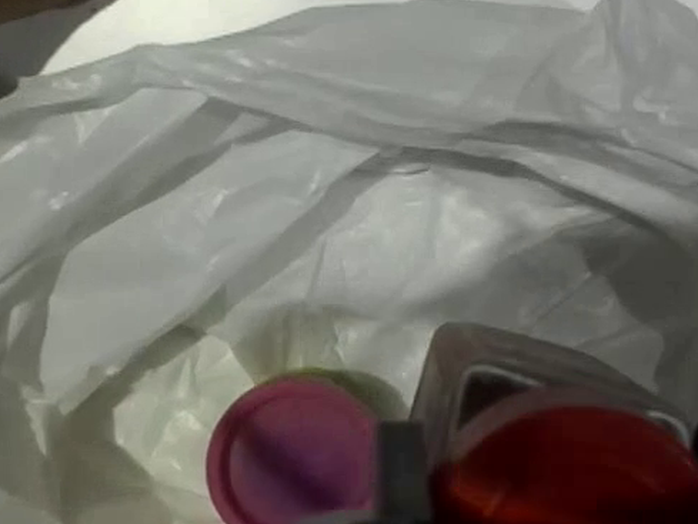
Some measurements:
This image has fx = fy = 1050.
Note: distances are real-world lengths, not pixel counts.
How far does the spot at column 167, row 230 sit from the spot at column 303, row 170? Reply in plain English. I'd say 0.041 m.
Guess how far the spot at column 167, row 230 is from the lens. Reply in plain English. It's roughly 0.295 m from the lens.
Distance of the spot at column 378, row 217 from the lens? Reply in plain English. 0.328 m or so.
